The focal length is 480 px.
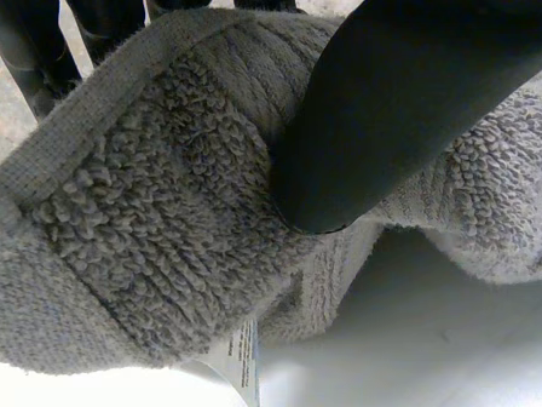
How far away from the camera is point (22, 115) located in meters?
0.586

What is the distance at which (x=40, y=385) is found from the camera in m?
0.403

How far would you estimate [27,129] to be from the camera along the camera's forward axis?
0.593 m

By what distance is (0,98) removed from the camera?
0.571m
